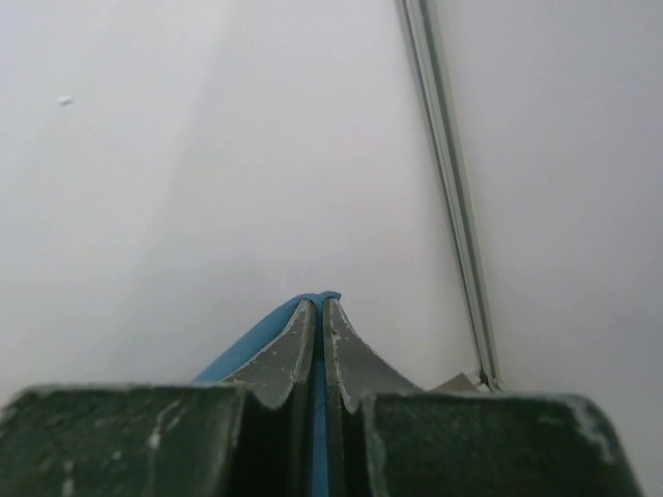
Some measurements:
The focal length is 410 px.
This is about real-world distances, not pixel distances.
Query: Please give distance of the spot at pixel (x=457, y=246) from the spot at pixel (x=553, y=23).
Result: About 36.2 centimetres.
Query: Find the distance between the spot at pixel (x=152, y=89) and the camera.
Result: About 43.8 centimetres.
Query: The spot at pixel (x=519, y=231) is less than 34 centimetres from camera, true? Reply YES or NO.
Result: NO.
